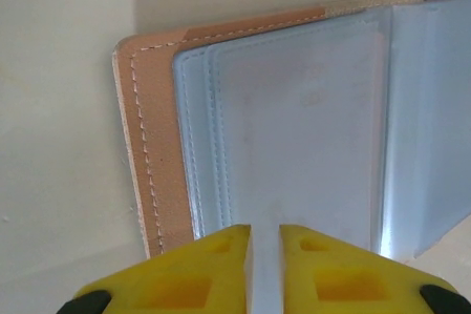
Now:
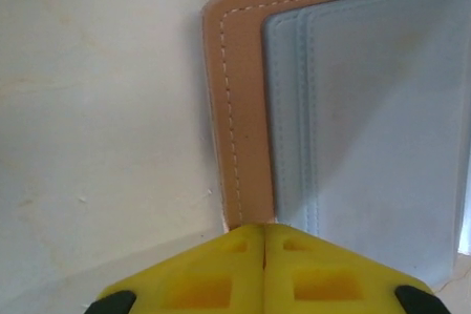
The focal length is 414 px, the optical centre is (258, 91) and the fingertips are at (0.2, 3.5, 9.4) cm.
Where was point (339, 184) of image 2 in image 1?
[252, 199]
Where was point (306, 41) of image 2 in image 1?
[213, 75]
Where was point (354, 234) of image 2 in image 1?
[269, 244]
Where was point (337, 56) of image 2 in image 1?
[245, 86]
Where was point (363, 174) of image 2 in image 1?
[276, 191]
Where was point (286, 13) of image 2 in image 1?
[194, 49]
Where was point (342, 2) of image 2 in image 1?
[250, 38]
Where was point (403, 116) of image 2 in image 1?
[314, 137]
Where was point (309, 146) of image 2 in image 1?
[221, 166]
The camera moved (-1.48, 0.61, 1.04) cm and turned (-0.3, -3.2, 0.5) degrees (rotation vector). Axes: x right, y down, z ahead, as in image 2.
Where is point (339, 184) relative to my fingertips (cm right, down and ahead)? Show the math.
Same point in image 1: (252, 199)
Lens distortion: small
Corrected for the turn = (252, 199) rotated by (0.3, 3.2, -0.5) degrees = (276, 197)
Disparity in x = 276 - 339 = -63 px
Pixels from centre = 276 - 258 = 18 px
Depth = (focal length * move right - pixels from centre * move ahead) / disparity = (414 * (-1.48) - 18 * 1.04) / (-63) = (-612.72 - 18.72) / (-63) = -631.44 / (-63) = 10.0 cm
Right of the camera = (x - centre x) * depth / focal length = (339 - 258) * 10.0 / 414 = 2.0 cm
Down from the camera = (y - centre y) * depth / focal length = (184 - 91) * 10.0 / 414 = 2.2 cm
From the fingertips = (right, down, depth) - fingertips = (2.0, 2.2, 10.0) - (0.2, 3.5, 9.4) = (1.8, -1.3, 0.6) cm
Between the fingers? maybe
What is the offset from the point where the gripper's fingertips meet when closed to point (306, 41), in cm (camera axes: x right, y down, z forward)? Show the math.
Same point in image 1: (213, 75)
Lens distortion: small
Corrected for the turn = (213, 75) rotated by (0.3, 3.2, -0.5) degrees = (236, 73)
Disparity in x = 236 - 306 = -70 px
Pixels from centre = 236 - 258 = -22 px
Depth = (focal length * move right - pixels from centre * move ahead) / disparity = (414 * (-1.48) - (-22) * 1.04) / (-70) = (-612.72 - (-22.88)) / (-70) = -589.84 / (-70) = 8.4 cm
Right of the camera = (x - centre x) * depth / focal length = (306 - 258) * 8.4 / 414 = 1.0 cm
Down from the camera = (y - centre y) * depth / focal length = (41 - 91) * 8.4 / 414 = -1.0 cm
From the fingertips = (right, down, depth) - fingertips = (1.0, -1.0, 8.4) - (0.2, 3.5, 9.4) = (0.8, -4.5, -1.0) cm
Between the fingers? no
